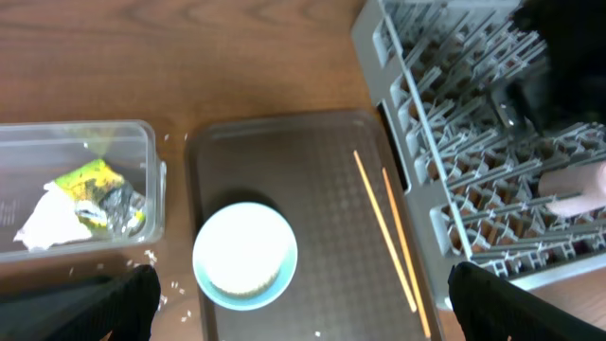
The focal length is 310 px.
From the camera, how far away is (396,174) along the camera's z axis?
0.464 m

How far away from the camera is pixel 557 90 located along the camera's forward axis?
0.272 m

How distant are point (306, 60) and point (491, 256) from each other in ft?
1.326

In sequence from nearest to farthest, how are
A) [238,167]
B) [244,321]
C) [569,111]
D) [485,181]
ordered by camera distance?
[569,111] → [244,321] → [238,167] → [485,181]

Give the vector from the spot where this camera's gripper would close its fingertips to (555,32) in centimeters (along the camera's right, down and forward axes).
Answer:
(21.1, -14.9, 16.0)

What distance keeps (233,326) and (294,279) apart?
91 millimetres

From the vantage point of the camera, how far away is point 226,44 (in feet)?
1.620

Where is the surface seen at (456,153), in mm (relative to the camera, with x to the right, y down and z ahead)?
(245, -27, 495)

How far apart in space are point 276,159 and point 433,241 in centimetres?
24.0

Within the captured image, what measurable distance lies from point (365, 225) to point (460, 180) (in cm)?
17.5

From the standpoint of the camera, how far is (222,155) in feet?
1.424

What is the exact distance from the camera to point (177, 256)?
387 mm

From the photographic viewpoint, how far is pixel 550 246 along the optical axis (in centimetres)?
45.3

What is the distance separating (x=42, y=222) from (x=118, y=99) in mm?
184

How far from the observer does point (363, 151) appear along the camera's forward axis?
0.476 metres

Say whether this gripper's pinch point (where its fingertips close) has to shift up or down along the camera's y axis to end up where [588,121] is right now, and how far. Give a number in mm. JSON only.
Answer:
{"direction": "up", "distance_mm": 75}

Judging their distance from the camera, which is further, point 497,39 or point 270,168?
point 497,39

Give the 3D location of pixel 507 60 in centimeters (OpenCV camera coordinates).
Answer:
(37.7, -20.6, 56.8)

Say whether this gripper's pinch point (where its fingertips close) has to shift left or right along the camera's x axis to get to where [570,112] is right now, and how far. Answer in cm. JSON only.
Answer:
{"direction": "right", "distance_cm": 23.9}

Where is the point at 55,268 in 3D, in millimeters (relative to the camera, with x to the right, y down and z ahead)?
(-294, 115, 358)

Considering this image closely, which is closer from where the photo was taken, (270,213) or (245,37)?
(270,213)

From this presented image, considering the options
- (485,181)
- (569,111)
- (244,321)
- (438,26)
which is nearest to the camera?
(569,111)

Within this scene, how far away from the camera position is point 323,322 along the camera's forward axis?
393 mm

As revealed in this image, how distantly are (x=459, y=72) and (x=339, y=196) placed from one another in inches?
12.79

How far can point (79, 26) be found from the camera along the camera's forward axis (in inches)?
17.92

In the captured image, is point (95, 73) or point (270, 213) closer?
point (270, 213)

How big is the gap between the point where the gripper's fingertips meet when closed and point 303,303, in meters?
0.330
